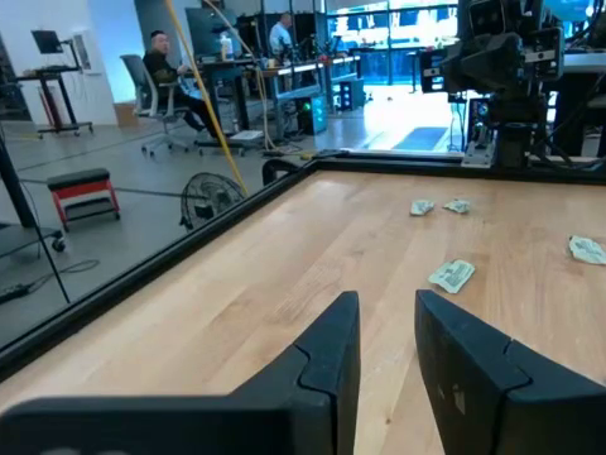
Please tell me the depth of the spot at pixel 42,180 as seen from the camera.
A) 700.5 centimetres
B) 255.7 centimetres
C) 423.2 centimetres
C

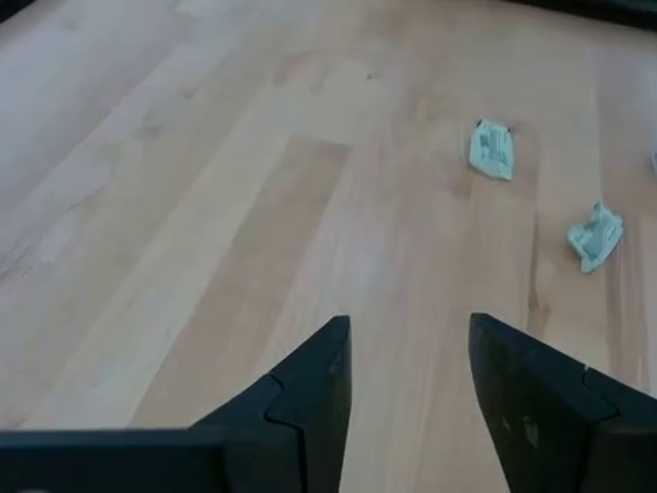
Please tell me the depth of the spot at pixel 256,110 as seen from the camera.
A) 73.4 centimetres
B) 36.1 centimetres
B

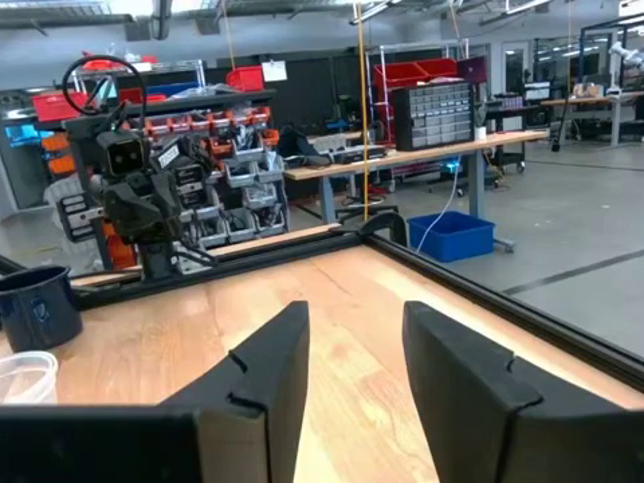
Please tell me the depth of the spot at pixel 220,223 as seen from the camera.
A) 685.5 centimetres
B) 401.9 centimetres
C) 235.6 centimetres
C

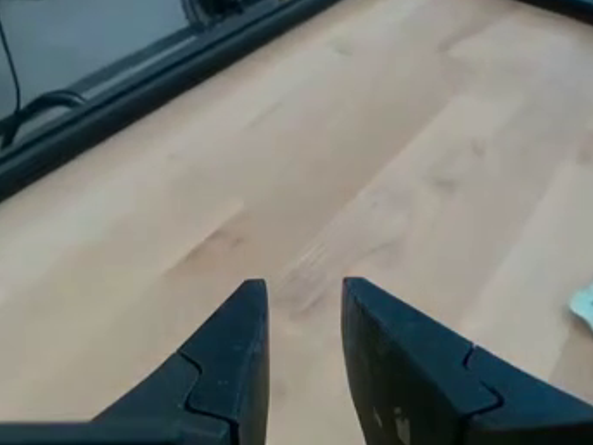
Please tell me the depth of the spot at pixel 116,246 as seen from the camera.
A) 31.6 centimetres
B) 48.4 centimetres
A

